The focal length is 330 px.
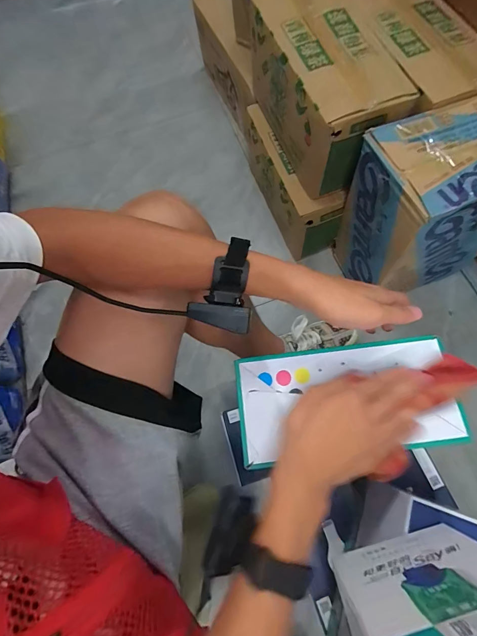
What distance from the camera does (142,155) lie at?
126.9 centimetres

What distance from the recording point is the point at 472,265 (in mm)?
770

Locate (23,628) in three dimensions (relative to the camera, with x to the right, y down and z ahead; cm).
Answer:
(-14.2, 20.5, 24.6)

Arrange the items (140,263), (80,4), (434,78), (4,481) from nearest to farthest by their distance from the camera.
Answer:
(140,263)
(4,481)
(434,78)
(80,4)

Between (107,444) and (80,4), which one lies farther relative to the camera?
(80,4)

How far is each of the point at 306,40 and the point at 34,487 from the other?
0.778m

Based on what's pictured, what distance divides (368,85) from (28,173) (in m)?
1.265

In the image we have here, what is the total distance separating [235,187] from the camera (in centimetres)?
103.5

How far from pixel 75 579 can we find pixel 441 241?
0.704 metres

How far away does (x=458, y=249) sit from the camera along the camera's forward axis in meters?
0.684

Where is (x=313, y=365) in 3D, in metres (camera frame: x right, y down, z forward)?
(0.098, 0.060, 0.430)

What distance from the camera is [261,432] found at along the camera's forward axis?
16.23 inches

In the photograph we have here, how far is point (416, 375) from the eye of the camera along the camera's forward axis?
40.0cm

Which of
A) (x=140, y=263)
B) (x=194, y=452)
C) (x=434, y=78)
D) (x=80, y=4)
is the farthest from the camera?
(x=80, y=4)

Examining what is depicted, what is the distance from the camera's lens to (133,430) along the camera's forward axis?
0.422 m

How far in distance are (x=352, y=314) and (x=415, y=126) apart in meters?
0.406

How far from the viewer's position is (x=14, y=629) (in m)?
0.242

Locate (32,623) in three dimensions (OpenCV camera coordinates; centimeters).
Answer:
(-14.0, 20.7, 25.1)

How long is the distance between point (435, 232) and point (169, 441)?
54.1cm

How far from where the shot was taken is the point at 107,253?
32.5cm

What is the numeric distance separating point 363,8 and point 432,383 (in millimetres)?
698

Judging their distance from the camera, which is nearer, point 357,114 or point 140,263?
point 140,263

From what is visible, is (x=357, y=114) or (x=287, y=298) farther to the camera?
(x=357, y=114)
